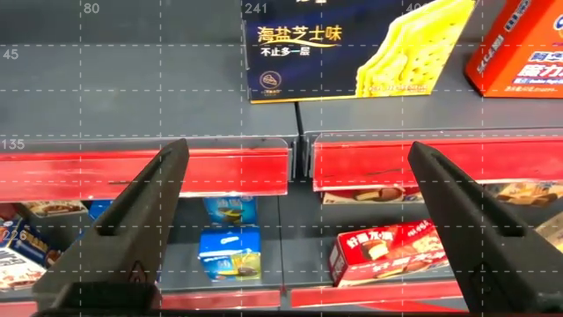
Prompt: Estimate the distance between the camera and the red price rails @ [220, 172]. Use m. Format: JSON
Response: {"value_m": 0.215}

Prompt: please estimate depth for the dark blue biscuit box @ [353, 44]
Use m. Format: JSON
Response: {"value_m": 0.209}

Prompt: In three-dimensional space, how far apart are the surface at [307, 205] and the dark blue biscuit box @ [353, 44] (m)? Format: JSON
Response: {"value_m": 0.450}

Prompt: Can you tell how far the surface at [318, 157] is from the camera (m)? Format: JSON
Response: {"value_m": 0.214}

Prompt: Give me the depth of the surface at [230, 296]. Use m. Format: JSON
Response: {"value_m": 0.512}

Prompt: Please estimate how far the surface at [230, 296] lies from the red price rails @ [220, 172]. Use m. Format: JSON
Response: {"value_m": 0.382}

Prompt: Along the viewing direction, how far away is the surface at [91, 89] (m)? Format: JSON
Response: {"value_m": 0.253}

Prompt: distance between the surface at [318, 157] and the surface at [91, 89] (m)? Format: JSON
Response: {"value_m": 0.209}

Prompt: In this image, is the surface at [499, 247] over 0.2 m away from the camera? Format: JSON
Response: {"value": false}

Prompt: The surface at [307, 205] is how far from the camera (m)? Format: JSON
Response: {"value_m": 0.619}

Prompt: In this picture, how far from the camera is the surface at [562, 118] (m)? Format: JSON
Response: {"value_m": 0.230}

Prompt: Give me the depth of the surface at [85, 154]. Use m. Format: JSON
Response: {"value_m": 0.210}

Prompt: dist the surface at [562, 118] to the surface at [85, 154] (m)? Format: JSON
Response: {"value_m": 0.373}

